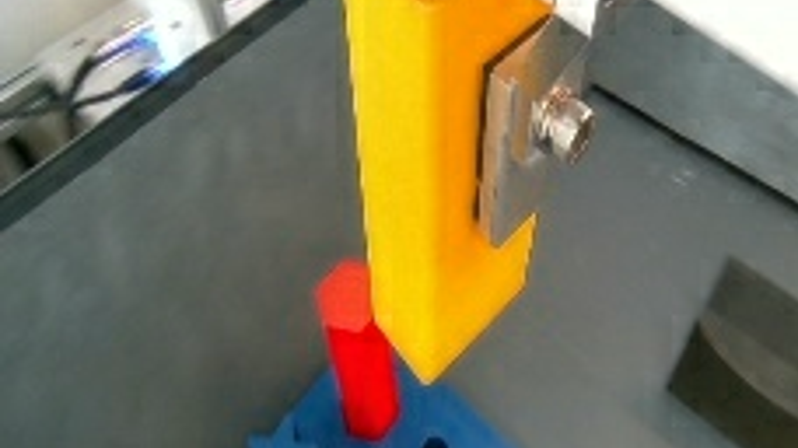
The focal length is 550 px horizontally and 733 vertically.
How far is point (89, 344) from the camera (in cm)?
35.9
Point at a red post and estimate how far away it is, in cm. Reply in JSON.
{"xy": [362, 358], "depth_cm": 32.9}
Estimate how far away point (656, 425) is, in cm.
44.5
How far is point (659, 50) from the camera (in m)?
0.605
